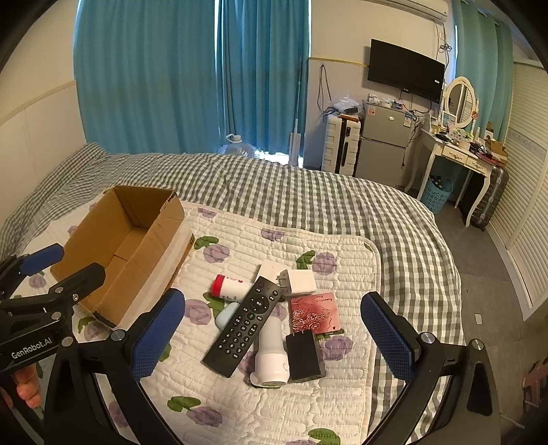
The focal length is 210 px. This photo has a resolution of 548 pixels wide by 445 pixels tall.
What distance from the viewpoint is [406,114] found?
4.018ft

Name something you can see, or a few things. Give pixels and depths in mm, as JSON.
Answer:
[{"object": "bed", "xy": [274, 192], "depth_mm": 477}, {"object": "white charger", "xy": [301, 281], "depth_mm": 314}]

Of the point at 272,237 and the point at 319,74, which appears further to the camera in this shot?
the point at 319,74

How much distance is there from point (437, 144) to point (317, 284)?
5.383 feet

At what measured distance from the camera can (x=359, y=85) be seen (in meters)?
1.471

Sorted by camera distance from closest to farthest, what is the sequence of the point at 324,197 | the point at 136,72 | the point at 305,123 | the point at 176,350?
the point at 176,350 < the point at 324,197 < the point at 136,72 < the point at 305,123

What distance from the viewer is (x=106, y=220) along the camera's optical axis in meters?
0.317

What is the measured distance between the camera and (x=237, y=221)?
1.334 feet

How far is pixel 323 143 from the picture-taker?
6.463 feet

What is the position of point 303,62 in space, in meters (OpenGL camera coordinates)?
(0.280, 1.589, -1.528)

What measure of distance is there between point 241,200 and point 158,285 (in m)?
0.251

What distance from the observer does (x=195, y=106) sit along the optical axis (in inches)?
62.00

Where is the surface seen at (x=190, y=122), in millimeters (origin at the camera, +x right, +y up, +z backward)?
(-736, 950, -1592)

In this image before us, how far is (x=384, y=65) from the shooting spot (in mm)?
1212

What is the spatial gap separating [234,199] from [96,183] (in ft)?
1.861

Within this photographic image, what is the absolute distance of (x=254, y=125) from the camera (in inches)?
82.79

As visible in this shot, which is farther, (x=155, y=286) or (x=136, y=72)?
(x=136, y=72)

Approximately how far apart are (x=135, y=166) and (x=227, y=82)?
1.819 meters
